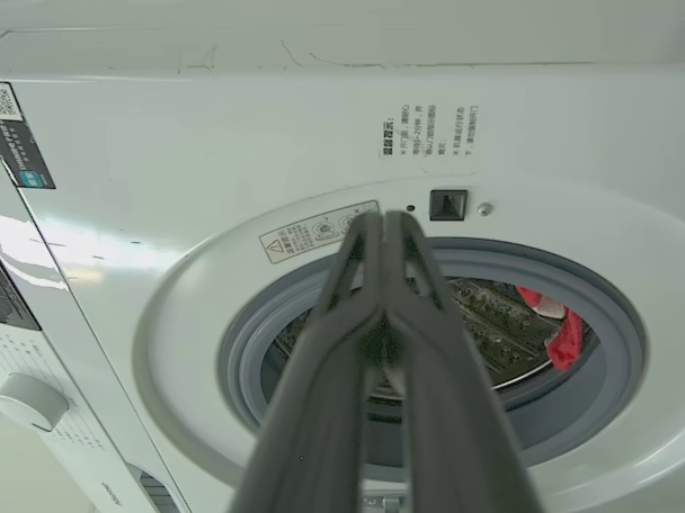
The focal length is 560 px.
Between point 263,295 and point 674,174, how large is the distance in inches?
10.66

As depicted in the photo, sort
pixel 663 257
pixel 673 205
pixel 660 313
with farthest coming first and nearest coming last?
1. pixel 660 313
2. pixel 663 257
3. pixel 673 205

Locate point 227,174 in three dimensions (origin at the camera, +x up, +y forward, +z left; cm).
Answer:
(4.5, 30.3, 6.3)

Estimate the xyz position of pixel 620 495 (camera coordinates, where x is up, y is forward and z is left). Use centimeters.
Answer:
(-24.1, 56.6, -27.9)

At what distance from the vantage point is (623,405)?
1.592ft

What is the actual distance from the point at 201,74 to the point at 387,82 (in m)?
0.09

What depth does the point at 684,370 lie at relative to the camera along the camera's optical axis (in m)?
0.45

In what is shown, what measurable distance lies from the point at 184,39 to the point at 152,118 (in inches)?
1.79

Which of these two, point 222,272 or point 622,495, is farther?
point 622,495

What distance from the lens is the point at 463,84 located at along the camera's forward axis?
25.7 cm

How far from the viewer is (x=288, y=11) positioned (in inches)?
12.12

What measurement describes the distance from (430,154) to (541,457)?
1.308 feet

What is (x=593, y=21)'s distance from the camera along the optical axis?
0.920ft

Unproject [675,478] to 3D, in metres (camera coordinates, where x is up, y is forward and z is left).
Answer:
(-0.216, 0.538, -0.322)

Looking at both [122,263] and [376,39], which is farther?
[122,263]

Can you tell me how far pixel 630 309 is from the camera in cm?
40.2

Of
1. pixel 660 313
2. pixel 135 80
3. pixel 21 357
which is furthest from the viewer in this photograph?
pixel 21 357

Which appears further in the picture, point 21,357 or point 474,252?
point 21,357

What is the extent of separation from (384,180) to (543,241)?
12.5cm

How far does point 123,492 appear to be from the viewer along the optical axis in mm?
616

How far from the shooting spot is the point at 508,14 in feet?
0.96

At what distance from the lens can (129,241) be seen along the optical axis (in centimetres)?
34.3

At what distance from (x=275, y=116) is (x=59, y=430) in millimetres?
411
